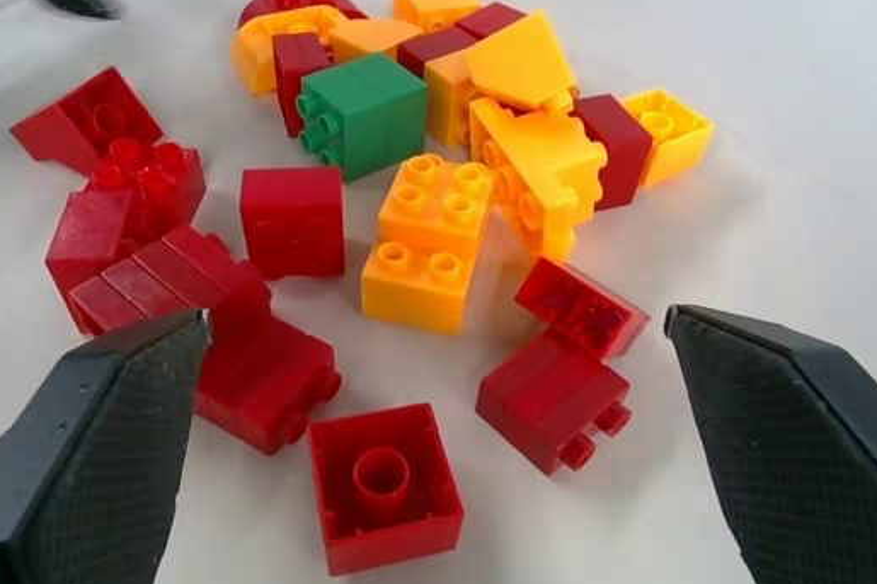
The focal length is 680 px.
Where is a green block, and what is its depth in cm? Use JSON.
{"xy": [361, 108], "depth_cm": 22.9}
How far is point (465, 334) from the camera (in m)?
0.205
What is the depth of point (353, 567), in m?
0.149
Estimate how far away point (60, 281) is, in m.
0.183
